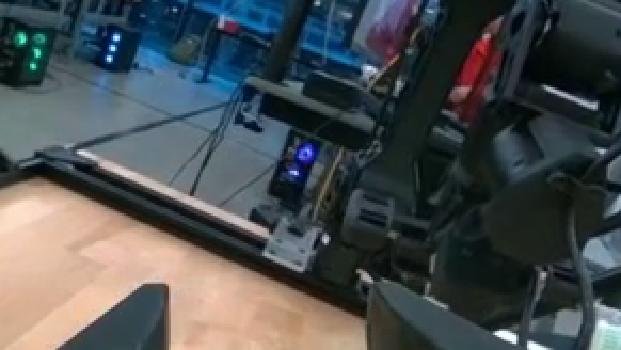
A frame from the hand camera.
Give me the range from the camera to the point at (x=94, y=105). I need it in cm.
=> Somewhere near 476.0 cm.
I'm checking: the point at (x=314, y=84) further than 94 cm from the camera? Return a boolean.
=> true
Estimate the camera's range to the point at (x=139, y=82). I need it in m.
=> Looks like 5.400 m.
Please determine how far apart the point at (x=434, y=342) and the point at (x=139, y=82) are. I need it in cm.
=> My estimate is 554.6 cm.
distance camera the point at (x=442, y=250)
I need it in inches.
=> The depth is 20.0 in.
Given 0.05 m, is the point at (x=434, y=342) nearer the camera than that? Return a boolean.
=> false
